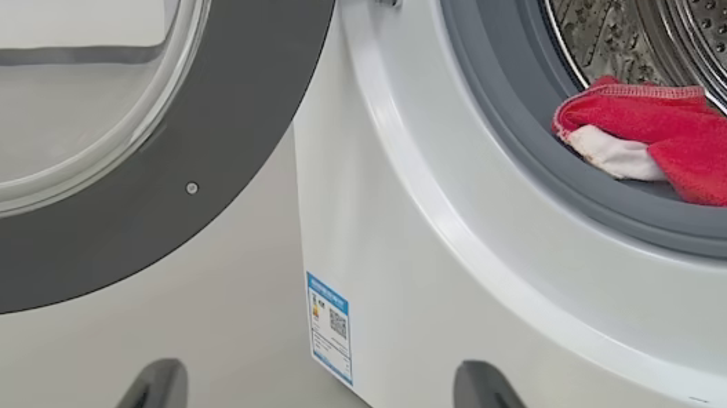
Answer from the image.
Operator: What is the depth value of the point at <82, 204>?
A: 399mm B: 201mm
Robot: A
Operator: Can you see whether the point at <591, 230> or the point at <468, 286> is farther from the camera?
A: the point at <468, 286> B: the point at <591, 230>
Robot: A
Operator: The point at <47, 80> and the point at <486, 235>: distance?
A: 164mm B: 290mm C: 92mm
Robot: B
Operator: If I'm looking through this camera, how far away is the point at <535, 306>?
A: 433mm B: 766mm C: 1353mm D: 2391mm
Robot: A
